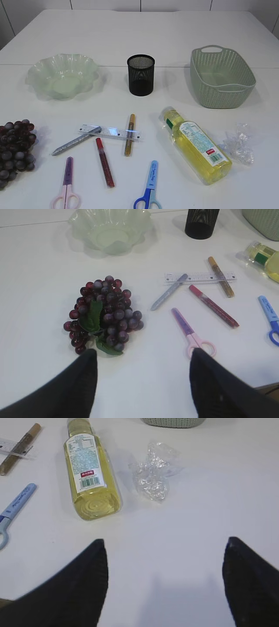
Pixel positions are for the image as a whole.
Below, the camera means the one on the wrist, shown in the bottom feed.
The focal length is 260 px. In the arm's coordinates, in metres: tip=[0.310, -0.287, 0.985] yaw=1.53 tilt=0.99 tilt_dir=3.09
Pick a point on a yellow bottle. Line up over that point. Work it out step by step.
Yellow bottle: pixel (92, 471)
Spot straight below the gripper: (159, 612)
Gap right in the image ~ -0.093 m
Gap up in the image ~ 0.176 m
Image right, in the arm's axes = (cos(yaw), sin(yaw)) = (cos(1.53), sin(1.53)) = (0.041, 0.999)
Image up, in the arm's axes = (-sin(yaw), cos(yaw)) = (-0.999, 0.041)
Move = gap right * image right + gap up * image up = -0.093 * (0.041, 0.999) + 0.176 * (-0.999, 0.041) = (-0.180, -0.086) m
Target = tip + move = (0.310, -0.287) + (-0.180, -0.086) = (0.130, -0.373) m
Distance to move = sqrt((-0.180)**2 + (-0.086)**2) = 0.199 m
Lined up to begin with (within 0.02 m)? 0.199 >= 0.02, so no
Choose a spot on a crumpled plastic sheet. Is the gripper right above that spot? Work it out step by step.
Crumpled plastic sheet: pixel (153, 471)
Spot straight below the gripper: (159, 612)
Gap right in the image ~ -0.009 m
Gap up in the image ~ 0.220 m
Image right, in the arm's axes = (cos(yaw), sin(yaw)) = (cos(1.53), sin(1.53)) = (0.041, 0.999)
Image up, in the arm's axes = (-sin(yaw), cos(yaw)) = (-0.999, 0.041)
Move = gap right * image right + gap up * image up = -0.009 * (0.041, 0.999) + 0.220 * (-0.999, 0.041) = (-0.220, 0.000) m
Target = tip + move = (0.310, -0.287) + (-0.220, 0.000) = (0.090, -0.287) m
Distance to move = sqrt((-0.220)**2 + 0.000**2) = 0.220 m
Lined up (within 0.02 m)? 0.220 >= 0.02, so no
